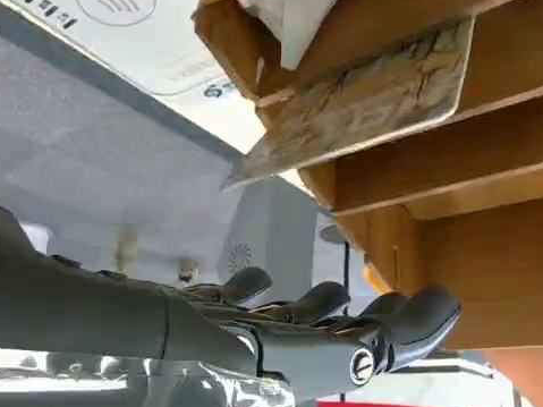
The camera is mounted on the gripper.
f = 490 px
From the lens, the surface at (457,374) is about 492 cm away.
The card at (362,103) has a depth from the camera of 11 cm.
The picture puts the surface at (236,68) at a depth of 15 cm.
